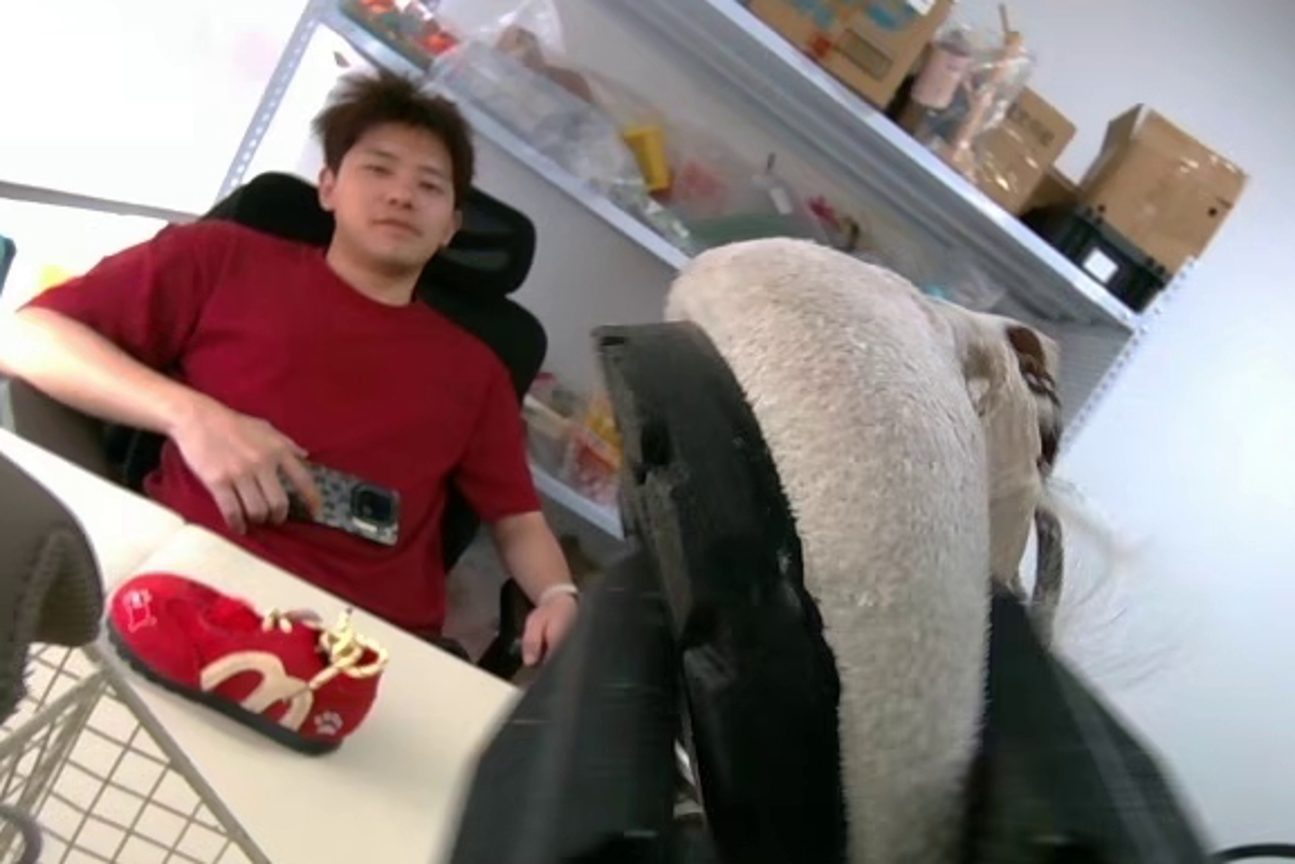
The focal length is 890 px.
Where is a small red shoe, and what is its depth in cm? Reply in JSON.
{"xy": [288, 676], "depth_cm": 51.5}
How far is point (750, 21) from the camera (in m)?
1.375
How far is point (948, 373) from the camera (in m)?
0.075
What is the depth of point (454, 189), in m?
1.160
